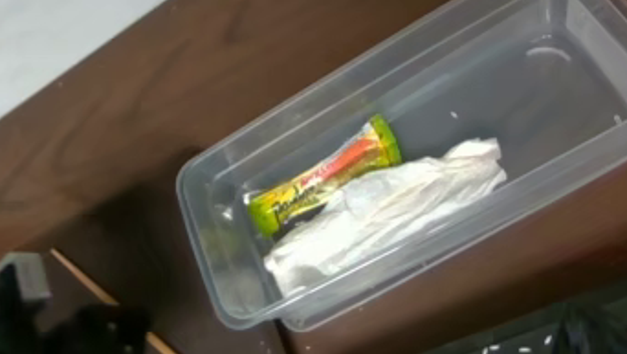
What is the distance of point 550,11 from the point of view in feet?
1.501

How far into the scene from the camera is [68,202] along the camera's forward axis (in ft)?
2.008

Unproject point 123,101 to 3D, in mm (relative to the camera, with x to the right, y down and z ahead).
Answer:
(-204, -81, 620)

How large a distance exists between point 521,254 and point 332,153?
0.160m

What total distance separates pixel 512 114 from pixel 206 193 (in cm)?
24.4

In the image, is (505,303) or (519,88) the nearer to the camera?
(505,303)

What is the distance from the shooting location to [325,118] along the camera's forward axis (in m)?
0.492

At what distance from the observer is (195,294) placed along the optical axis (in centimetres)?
53.0

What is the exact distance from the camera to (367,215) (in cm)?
46.3

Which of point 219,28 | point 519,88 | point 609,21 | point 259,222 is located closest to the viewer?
point 609,21

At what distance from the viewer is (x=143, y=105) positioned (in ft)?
1.999

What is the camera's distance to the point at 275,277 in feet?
1.566

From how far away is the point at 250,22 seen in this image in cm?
58.5

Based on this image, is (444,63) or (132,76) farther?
(132,76)

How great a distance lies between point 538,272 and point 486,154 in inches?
3.49

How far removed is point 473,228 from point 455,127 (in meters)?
0.081

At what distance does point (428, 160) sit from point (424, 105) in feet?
0.193

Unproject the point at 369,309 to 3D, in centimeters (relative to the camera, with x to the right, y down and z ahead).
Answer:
(4.2, 10.1, 47.5)

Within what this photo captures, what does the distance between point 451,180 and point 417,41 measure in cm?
11.1

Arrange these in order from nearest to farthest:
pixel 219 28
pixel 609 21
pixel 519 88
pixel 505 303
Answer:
pixel 609 21 < pixel 505 303 < pixel 519 88 < pixel 219 28

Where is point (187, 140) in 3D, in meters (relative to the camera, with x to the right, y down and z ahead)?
(-0.124, -0.036, 0.576)

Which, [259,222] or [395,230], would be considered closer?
[395,230]

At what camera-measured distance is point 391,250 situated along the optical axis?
447mm
